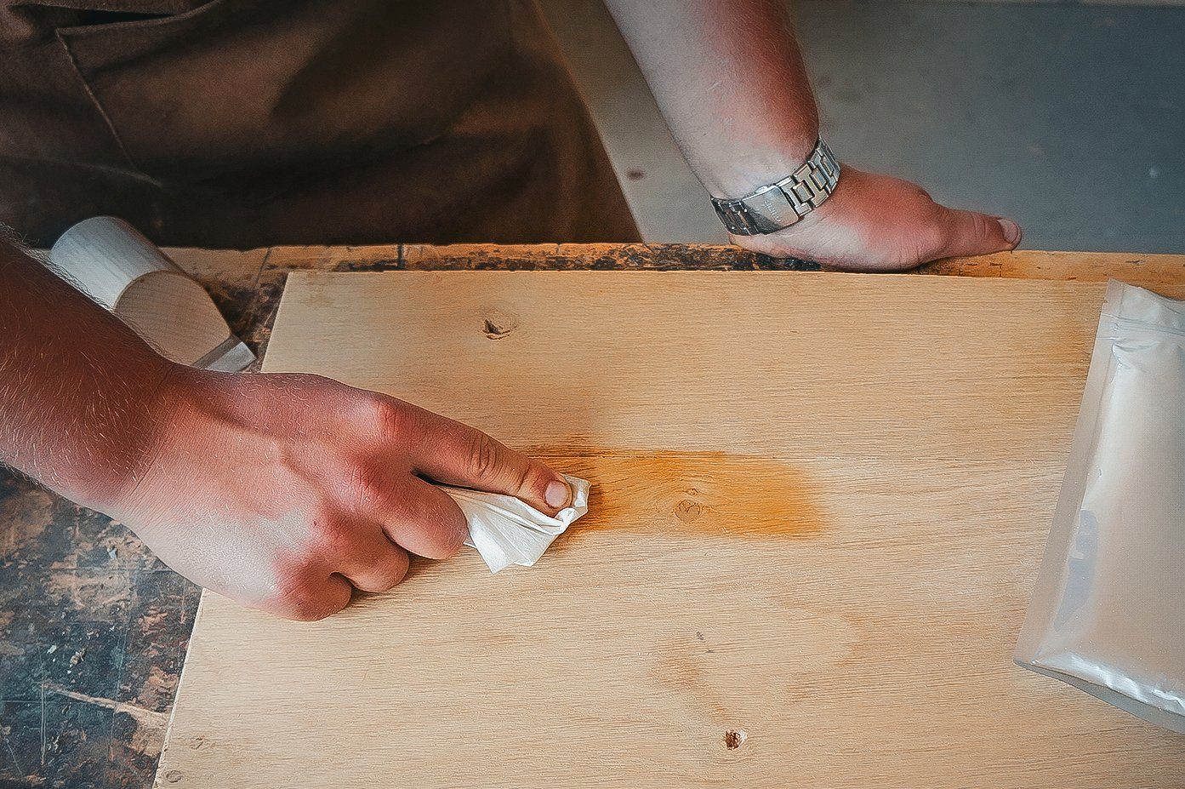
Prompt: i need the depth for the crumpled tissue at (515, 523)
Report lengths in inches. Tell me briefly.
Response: The crumpled tissue at (515, 523) appears at a camera distance of 17 in.

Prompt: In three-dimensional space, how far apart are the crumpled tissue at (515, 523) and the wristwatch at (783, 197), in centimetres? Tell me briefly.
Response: The distance from the crumpled tissue at (515, 523) to the wristwatch at (783, 197) is 21 cm.

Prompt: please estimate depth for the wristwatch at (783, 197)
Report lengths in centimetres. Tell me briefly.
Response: The camera is separated from the wristwatch at (783, 197) by 52 cm.

